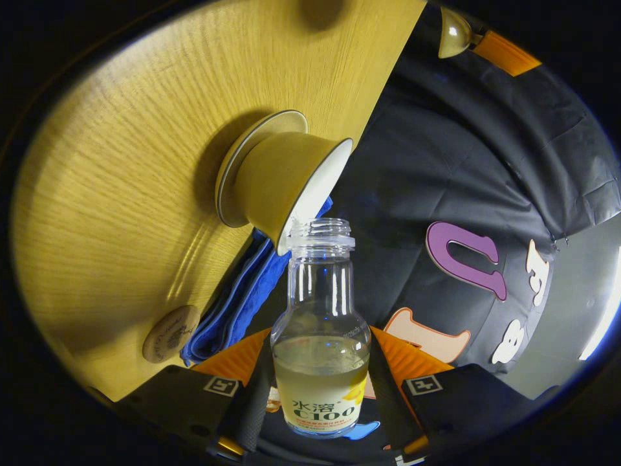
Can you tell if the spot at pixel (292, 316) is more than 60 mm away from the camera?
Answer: yep
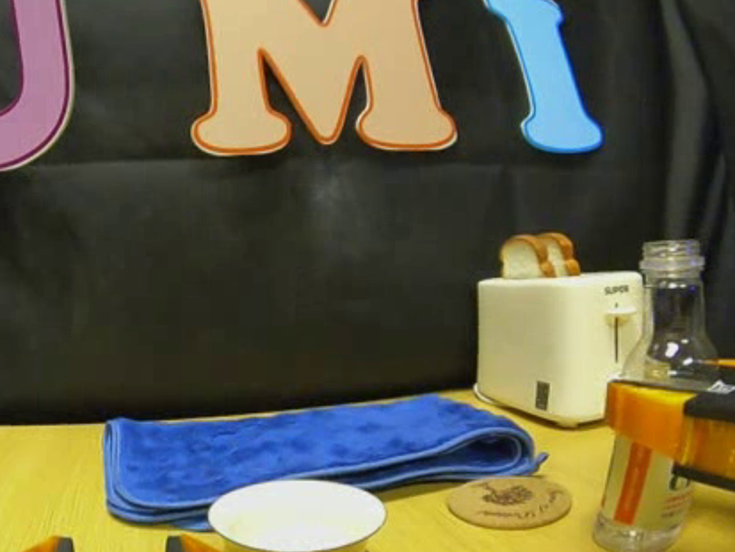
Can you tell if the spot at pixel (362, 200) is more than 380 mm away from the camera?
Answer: yep
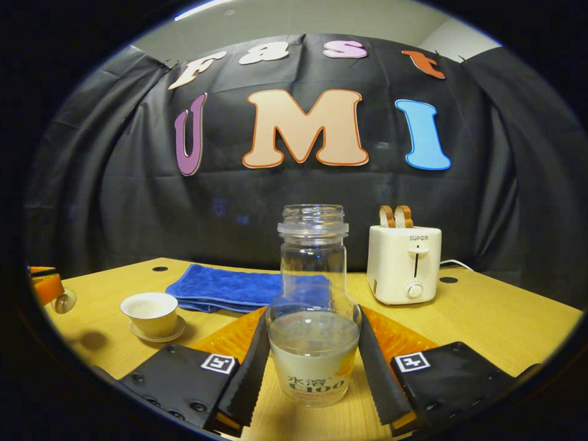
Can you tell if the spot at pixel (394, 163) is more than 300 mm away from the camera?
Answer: yep
